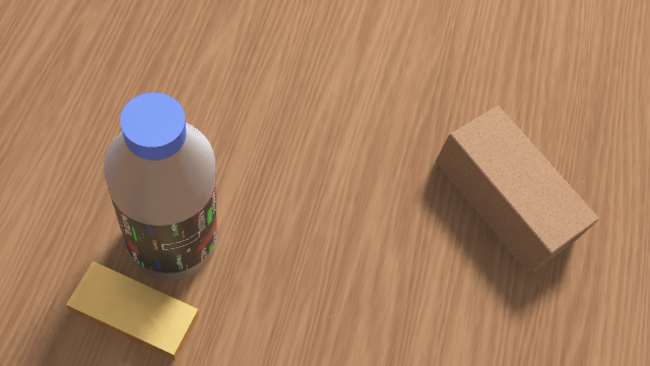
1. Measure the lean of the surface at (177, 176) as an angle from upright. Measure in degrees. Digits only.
28
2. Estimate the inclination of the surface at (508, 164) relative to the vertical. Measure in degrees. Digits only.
90
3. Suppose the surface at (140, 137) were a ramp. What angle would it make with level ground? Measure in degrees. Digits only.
1
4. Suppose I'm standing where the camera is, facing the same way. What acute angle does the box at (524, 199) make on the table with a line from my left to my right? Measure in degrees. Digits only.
54
